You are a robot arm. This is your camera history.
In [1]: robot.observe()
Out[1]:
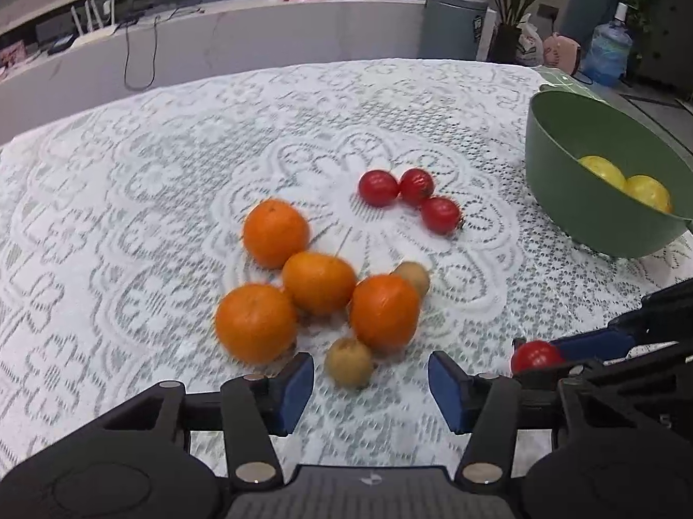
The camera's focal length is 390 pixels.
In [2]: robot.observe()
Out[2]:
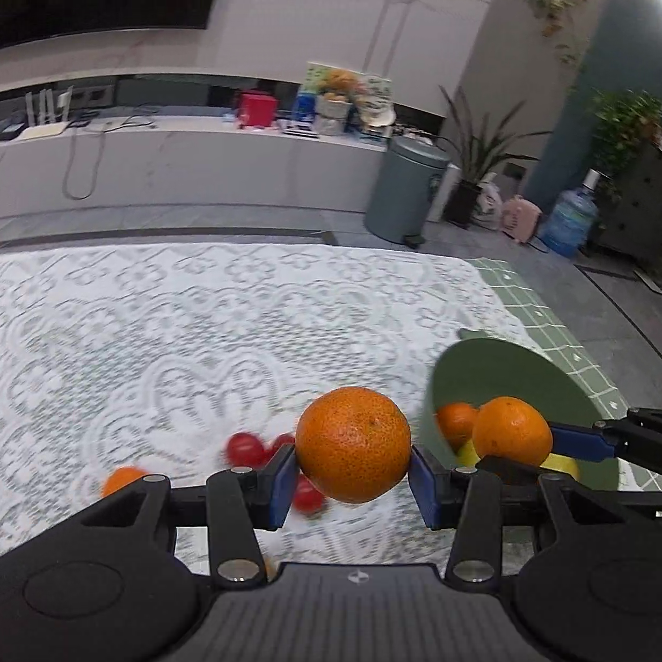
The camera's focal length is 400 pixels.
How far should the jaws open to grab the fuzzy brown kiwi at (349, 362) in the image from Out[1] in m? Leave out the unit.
0.027

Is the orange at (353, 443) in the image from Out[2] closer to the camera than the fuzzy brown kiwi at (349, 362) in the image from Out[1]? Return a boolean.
True

